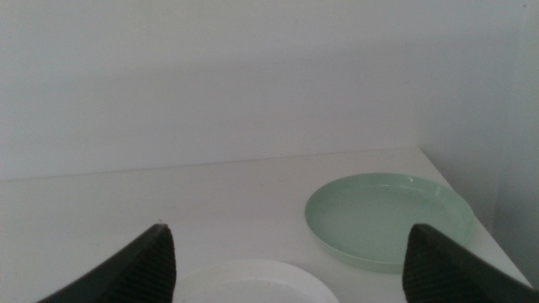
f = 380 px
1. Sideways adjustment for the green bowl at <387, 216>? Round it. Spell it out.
fourteen centimetres to the right
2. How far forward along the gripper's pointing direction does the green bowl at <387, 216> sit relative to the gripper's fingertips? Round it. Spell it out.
thirty-one centimetres
